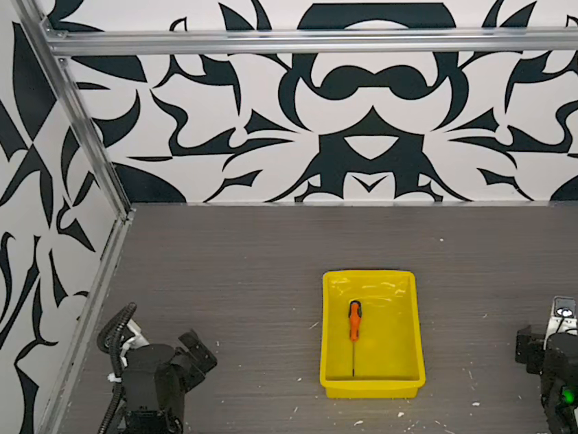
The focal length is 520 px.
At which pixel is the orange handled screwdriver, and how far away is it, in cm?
(354, 312), 101.9 cm
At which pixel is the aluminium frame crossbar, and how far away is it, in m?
(53, 40), 0.933 m
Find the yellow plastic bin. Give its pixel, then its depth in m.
(371, 343), 0.996 m
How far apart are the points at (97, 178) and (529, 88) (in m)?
0.96
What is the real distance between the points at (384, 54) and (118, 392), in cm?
74.8
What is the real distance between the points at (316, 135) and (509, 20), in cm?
44.4
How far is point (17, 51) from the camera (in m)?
0.90
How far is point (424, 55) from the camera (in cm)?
100.1
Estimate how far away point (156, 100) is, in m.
1.07
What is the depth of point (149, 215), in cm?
126.5
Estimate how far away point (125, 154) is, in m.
1.16
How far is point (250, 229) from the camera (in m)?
1.26
